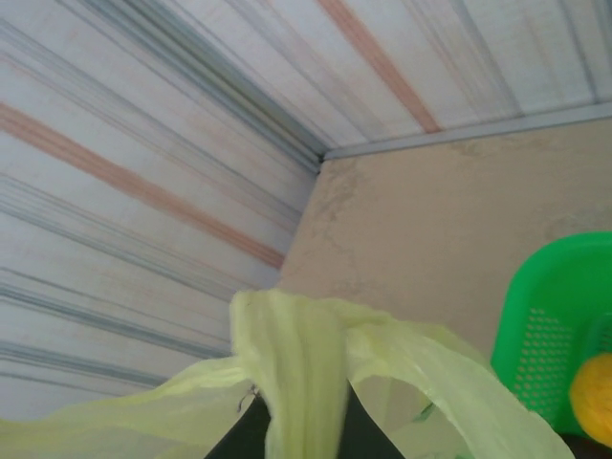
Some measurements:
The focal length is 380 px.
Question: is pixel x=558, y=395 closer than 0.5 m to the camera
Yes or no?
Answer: Yes.

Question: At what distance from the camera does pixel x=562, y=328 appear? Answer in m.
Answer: About 0.344 m.

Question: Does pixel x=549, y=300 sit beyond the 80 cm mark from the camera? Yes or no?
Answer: No.

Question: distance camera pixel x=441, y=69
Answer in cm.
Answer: About 51.6 cm.

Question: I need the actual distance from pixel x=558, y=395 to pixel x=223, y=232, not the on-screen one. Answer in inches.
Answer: About 22.9 in.

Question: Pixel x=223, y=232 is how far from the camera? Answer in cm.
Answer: About 74.5 cm.

